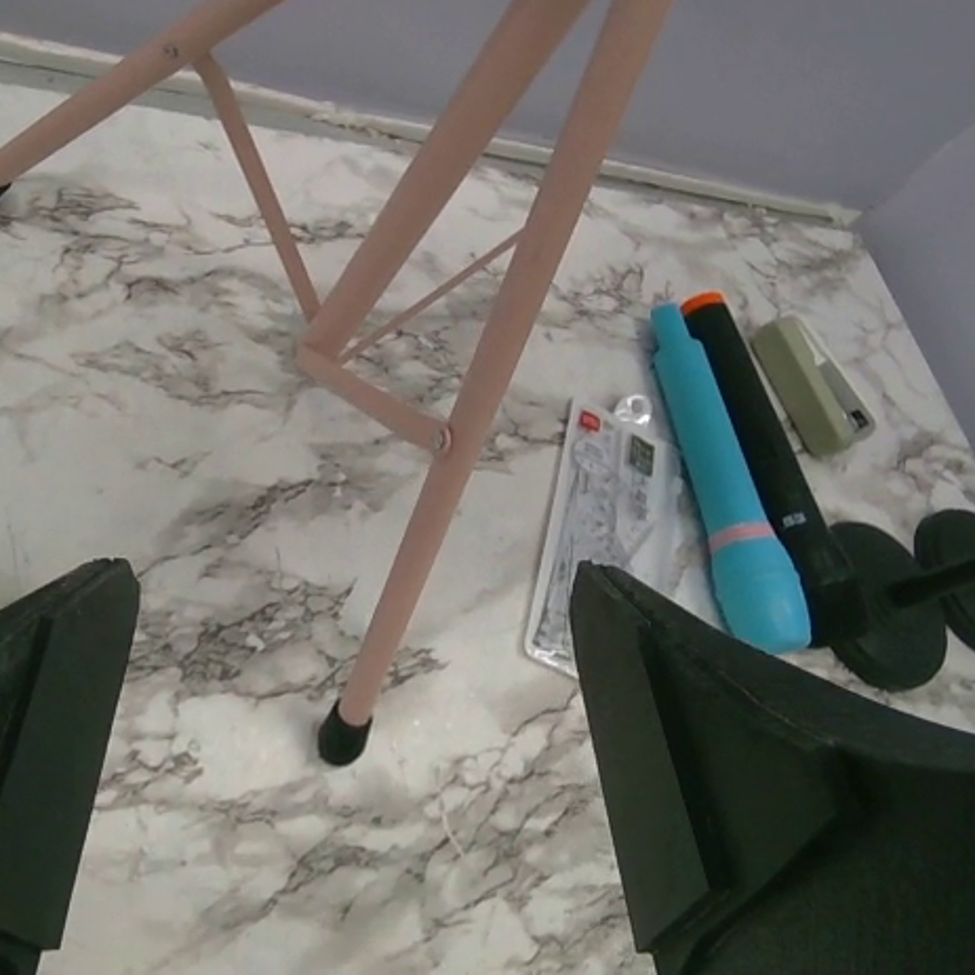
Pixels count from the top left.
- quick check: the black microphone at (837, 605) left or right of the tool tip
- I'm going with right.
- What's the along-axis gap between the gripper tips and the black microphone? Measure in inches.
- It's 6.4 inches.
